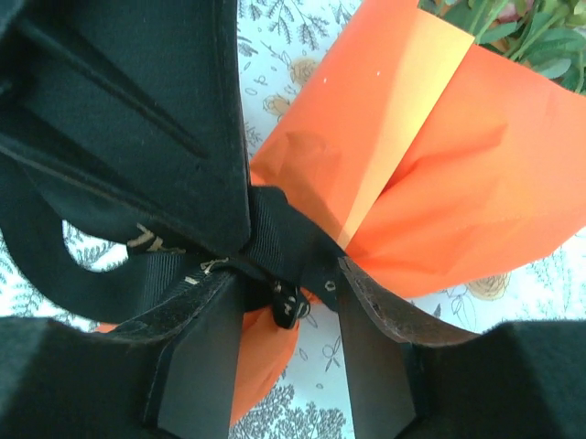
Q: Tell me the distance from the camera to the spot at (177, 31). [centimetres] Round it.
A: 8cm.
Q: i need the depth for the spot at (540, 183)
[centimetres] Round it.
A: 20cm.
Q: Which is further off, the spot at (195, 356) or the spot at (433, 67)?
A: The spot at (433, 67).
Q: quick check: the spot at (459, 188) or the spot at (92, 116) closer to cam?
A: The spot at (92, 116).
